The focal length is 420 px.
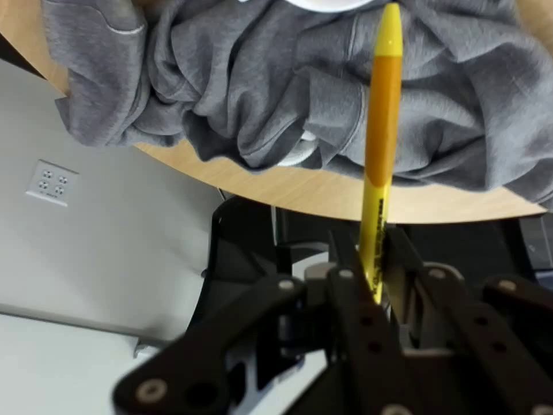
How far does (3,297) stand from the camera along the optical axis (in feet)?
3.92

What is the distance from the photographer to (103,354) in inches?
52.18

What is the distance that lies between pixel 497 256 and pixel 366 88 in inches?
41.25

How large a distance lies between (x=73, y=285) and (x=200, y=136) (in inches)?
41.95

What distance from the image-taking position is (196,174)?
656mm

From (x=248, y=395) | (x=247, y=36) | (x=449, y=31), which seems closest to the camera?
(x=248, y=395)

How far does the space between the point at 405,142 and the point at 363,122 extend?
0.11m

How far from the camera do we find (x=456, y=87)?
388mm

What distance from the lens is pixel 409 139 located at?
45.3 cm

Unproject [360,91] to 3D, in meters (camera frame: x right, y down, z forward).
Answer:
(0.070, -0.096, 0.348)

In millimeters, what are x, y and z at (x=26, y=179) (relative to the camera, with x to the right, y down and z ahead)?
(-766, -86, 1325)

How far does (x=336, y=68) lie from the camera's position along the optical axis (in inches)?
14.10

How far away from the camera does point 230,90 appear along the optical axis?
38.0 centimetres

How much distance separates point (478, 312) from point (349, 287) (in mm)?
34

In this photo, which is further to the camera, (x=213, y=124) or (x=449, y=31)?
(x=213, y=124)

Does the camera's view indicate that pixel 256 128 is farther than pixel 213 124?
No

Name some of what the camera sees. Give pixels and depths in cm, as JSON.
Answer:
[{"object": "yellow pen", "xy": [384, 109], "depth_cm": 13.9}]

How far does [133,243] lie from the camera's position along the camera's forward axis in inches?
58.77
